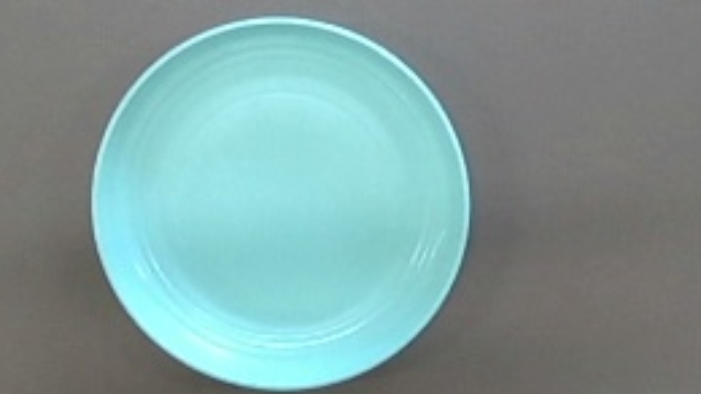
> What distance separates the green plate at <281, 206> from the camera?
56.8cm.
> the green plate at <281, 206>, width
19.9cm.
